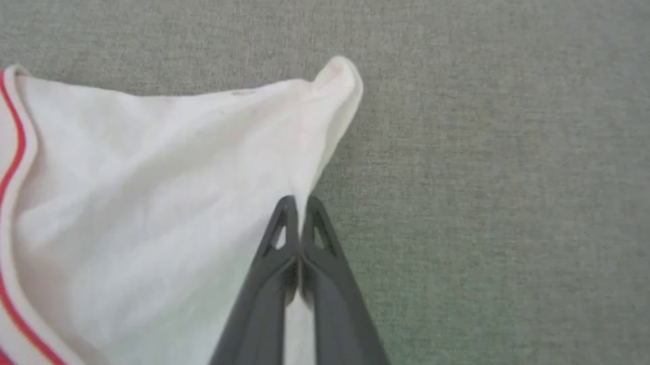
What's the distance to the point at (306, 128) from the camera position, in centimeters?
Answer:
Roughly 12.2 cm from the viewpoint.
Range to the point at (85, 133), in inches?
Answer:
Depth: 4.5 in.
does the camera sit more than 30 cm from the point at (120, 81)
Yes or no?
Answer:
no
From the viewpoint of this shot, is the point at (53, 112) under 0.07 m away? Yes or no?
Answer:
no
